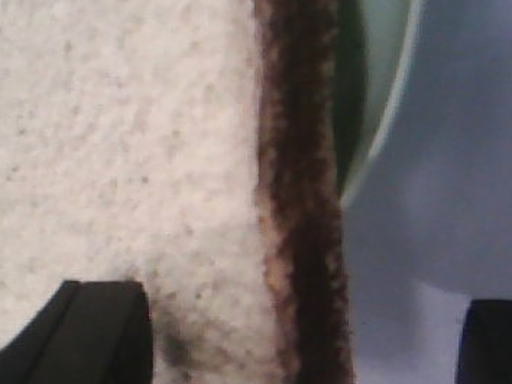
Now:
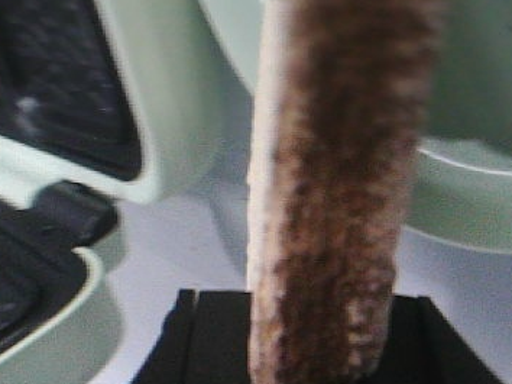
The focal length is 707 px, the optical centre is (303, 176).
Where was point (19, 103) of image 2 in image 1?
out of view
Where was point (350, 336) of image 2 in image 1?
moved
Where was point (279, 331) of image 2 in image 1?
moved
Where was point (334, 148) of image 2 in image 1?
moved
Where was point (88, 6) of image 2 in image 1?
out of view
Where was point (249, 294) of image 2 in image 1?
on the gripper
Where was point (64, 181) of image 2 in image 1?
out of view
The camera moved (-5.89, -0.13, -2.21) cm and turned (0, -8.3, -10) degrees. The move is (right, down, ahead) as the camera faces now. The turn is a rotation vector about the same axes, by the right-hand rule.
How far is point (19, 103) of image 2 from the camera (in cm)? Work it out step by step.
Match in image 1: out of view, so can't triangulate
Estimated depth ≈ 31.1 cm
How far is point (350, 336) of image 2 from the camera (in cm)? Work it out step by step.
Match in image 1: it moved, so can't triangulate
Estimated depth ≈ 8.6 cm
